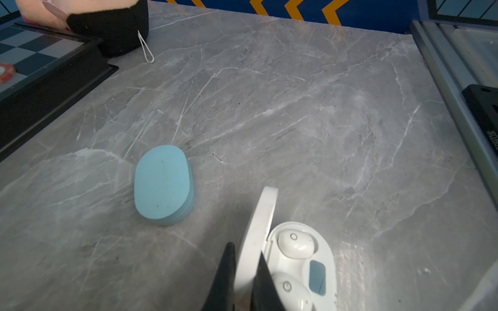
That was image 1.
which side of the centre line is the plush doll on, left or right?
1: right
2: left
2
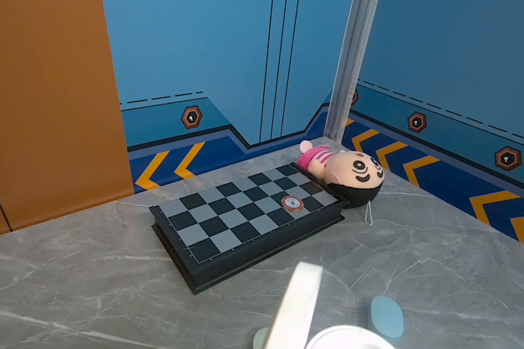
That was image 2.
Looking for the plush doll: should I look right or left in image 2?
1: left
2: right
2
